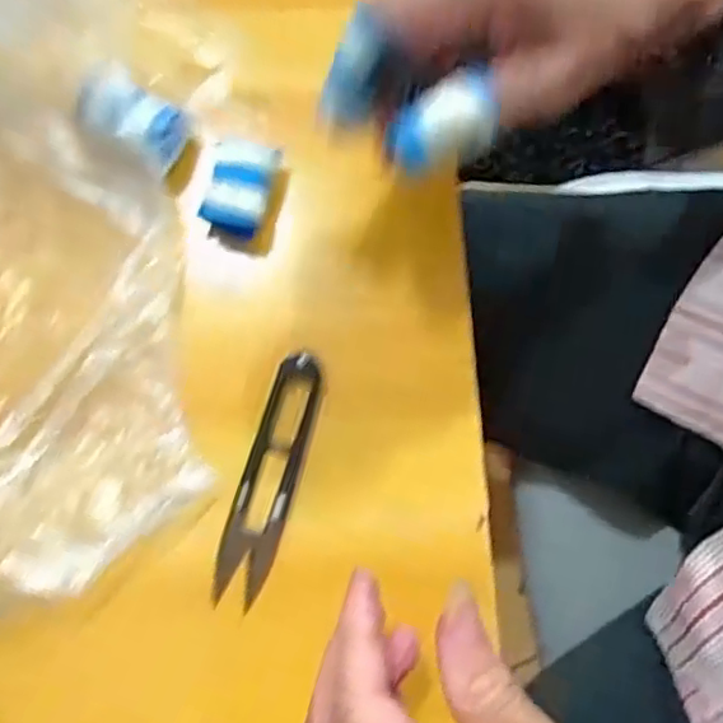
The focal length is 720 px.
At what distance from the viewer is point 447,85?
0.780ft

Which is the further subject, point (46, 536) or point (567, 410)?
point (567, 410)

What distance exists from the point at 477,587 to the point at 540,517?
13.6cm

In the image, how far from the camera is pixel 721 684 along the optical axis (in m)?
0.30

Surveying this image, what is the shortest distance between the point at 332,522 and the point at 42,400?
0.424 feet

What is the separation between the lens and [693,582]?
329 millimetres

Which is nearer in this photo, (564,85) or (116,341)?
(564,85)

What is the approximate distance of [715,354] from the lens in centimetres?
33.1

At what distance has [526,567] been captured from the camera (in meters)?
0.41

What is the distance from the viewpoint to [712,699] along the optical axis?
1.004 ft

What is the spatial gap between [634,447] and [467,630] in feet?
0.74

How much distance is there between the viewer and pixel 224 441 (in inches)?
11.58

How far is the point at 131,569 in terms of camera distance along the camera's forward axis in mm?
282

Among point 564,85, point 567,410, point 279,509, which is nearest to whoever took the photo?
point 564,85

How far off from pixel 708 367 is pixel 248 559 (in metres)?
0.22

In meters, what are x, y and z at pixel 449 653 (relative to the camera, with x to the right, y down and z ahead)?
(0.026, 0.087, 0.215)

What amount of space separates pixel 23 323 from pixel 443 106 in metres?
0.20

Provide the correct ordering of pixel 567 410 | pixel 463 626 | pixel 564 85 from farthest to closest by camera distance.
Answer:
1. pixel 567 410
2. pixel 564 85
3. pixel 463 626

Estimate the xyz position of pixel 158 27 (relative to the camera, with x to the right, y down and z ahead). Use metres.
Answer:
(-0.085, -0.139, 0.300)

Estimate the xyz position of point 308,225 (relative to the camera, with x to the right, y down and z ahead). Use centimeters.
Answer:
(-2.4, -6.1, 32.2)

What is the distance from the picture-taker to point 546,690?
375mm

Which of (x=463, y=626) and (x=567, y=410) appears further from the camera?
(x=567, y=410)

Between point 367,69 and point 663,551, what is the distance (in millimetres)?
305
